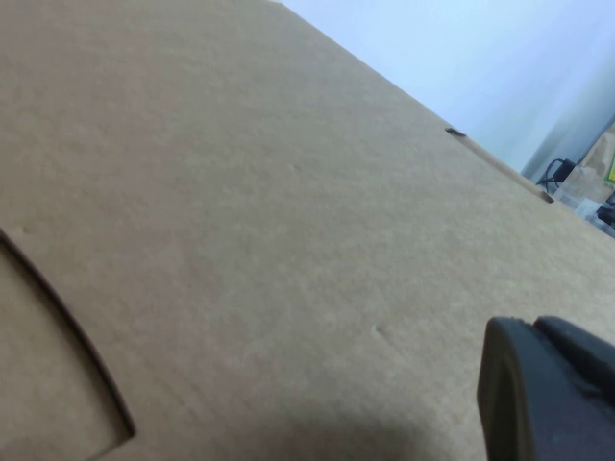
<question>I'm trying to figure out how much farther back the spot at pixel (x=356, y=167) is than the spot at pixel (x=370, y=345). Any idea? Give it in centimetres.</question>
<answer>8.6cm</answer>
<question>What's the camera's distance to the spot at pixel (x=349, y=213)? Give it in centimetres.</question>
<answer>20.9cm</answer>
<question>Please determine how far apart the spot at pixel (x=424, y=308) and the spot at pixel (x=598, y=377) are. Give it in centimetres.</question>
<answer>8.8cm</answer>
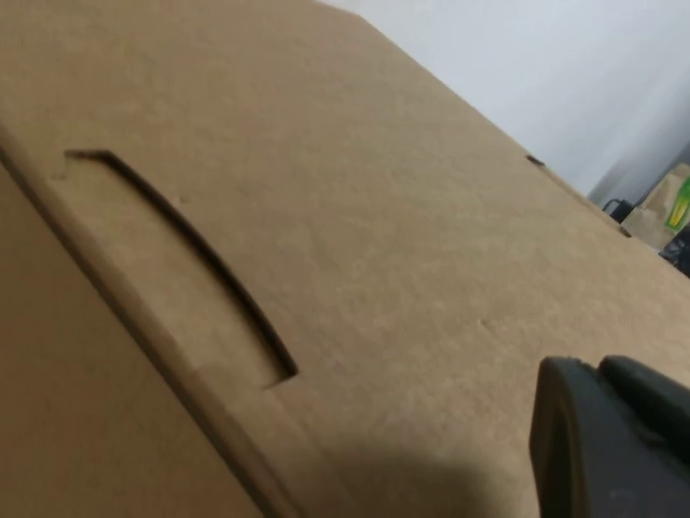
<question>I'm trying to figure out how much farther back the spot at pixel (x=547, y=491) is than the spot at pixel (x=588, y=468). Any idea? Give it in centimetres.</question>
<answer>2.9cm</answer>
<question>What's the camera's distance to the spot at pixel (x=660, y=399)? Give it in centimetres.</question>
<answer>9.7cm</answer>
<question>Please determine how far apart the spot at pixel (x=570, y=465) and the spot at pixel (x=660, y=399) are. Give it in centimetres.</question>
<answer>2.2cm</answer>
